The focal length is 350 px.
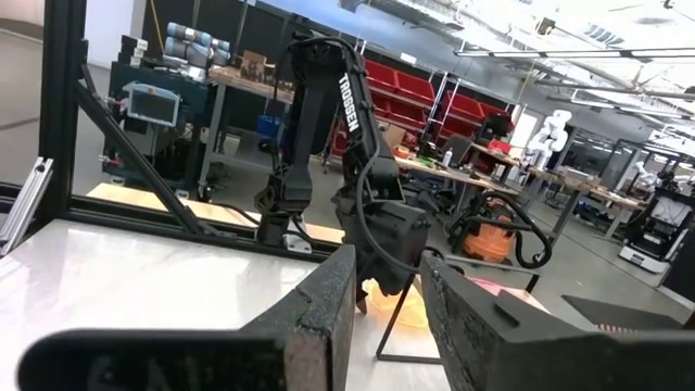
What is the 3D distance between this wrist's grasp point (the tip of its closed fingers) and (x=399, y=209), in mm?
342

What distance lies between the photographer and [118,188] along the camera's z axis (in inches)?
27.99

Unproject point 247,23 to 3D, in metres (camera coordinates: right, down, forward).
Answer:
(-1.112, -1.913, 3.825)

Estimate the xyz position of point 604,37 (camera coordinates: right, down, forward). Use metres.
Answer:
(3.006, -1.881, 4.072)

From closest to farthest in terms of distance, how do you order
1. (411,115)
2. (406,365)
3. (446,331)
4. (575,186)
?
1. (446,331)
2. (406,365)
3. (575,186)
4. (411,115)

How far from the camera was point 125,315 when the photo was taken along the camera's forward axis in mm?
429

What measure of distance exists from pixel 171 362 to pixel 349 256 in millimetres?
63

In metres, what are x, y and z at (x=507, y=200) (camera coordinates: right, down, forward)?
(1.442, 0.025, 3.162)

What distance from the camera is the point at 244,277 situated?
0.574m

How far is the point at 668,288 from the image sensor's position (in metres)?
3.895

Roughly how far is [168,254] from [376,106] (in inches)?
144.20

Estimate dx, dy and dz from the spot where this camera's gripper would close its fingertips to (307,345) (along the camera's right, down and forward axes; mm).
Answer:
(-16, 2, -60)

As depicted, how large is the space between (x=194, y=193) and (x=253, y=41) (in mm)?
2082

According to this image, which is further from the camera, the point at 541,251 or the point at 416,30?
the point at 416,30

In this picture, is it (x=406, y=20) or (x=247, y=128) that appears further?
(x=406, y=20)

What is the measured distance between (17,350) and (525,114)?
5.455 metres

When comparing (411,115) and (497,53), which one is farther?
(497,53)

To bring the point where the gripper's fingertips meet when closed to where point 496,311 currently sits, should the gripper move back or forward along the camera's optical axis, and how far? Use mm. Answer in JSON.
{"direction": "back", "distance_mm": 44}

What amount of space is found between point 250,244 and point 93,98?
0.335 metres

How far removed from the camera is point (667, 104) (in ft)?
15.265

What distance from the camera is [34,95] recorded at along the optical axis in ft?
11.322

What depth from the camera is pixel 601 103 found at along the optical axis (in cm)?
488.0

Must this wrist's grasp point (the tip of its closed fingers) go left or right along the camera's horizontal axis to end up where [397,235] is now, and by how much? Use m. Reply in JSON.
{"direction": "right", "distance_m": 0.051}

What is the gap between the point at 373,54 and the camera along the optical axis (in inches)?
166.99

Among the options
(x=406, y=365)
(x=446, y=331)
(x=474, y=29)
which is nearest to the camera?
(x=446, y=331)

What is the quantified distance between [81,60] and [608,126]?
6057mm

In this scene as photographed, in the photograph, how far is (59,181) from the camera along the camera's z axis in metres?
0.543
